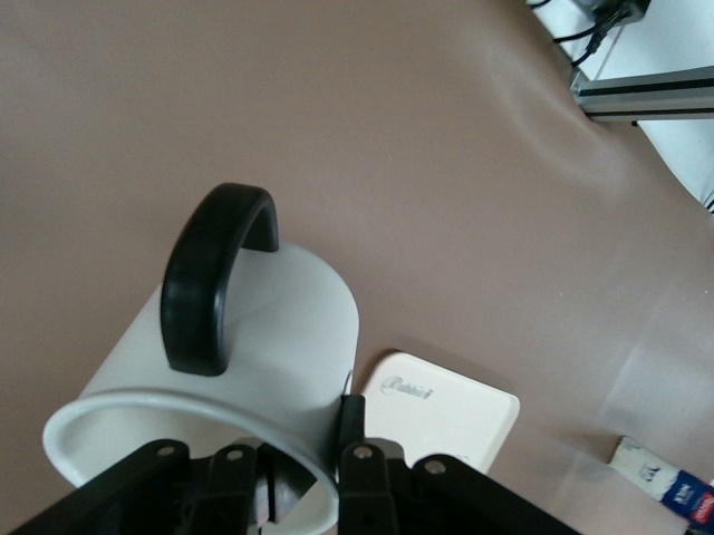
Seen from the camera, the tray near (447, 414) lies at a depth of 0.627m.
Looking through the camera, the cup near (257, 336) is about 0.146m away.
Of the point at (440, 254) and the milk near (674, 490), the one nearer the lens is the point at (440, 254).
From the viewpoint of this photo, the point at (260, 308) is 0.155m away.
